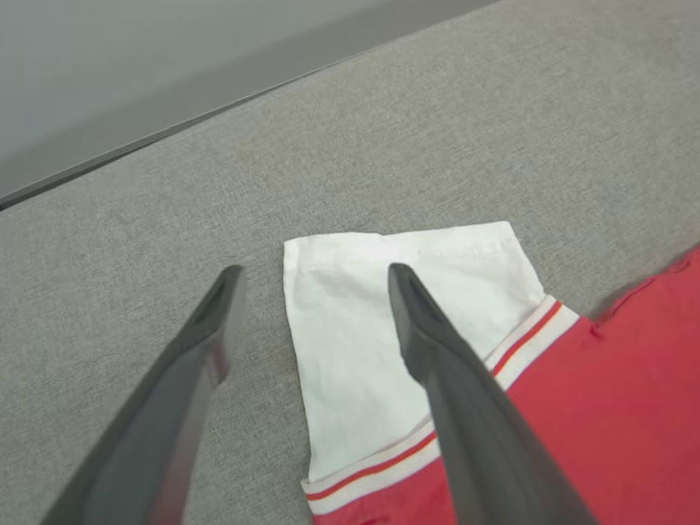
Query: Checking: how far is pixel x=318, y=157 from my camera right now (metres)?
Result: 0.218 m
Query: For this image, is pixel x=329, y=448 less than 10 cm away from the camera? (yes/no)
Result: no
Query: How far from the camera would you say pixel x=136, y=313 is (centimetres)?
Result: 17.8 cm
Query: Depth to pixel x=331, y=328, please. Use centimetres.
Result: 18.6 cm
